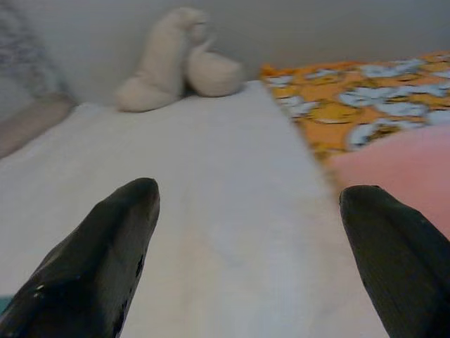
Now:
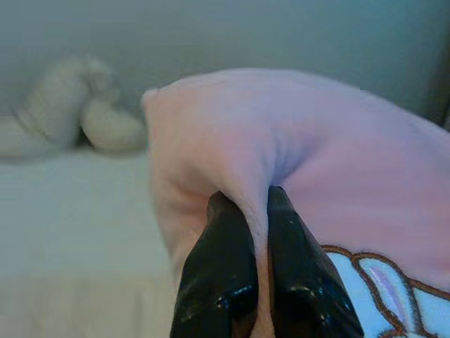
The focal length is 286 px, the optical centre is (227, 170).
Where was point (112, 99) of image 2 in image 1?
[210, 44]
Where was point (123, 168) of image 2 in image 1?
[230, 105]
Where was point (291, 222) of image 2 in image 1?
on the gripper
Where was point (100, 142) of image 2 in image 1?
[205, 86]
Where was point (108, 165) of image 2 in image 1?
[216, 105]
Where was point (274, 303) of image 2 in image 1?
on the gripper
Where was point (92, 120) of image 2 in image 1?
[196, 67]
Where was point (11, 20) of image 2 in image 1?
out of view
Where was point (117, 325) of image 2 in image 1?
[268, 204]
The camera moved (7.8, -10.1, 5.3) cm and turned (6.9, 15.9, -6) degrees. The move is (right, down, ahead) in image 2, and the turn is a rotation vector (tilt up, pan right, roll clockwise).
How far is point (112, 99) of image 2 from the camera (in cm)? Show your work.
Same point in image 1: (210, 44)
Lens distortion: small
With the camera's turn undone = (210, 44) rotated by (-6.9, -15.9, 6) degrees = (142, 73)
Shift in x = 142 − 112 = 30 px
Pixels from centre = 142 − 227 = -85 px
Depth = (focal length × move right − pixels from centre × move ahead) / shift = (286 × 7.8 − (-85) × 5.3) / 30 = (2230.8 − (-450.5)) / 30 = 2681.3 / 30 = 89.4 cm
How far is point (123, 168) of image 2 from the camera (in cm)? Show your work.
Same point in image 1: (230, 105)
Lens distortion: small
With the camera's turn undone = (230, 105) rotated by (-6.9, -15.9, 6) degrees = (155, 135)
Shift in y = 135 − 168 = -33 px
Pixels from centre = 135 − 170 = -35 px
Depth = (focal length × move down − pixels from centre × move ahead) / shift = (286 × (-10.1) − (-35) × 5.3) / (-33) = (-2888.6 − (-185.5)) / (-33) = -2703.1 / (-33) = 81.9 cm
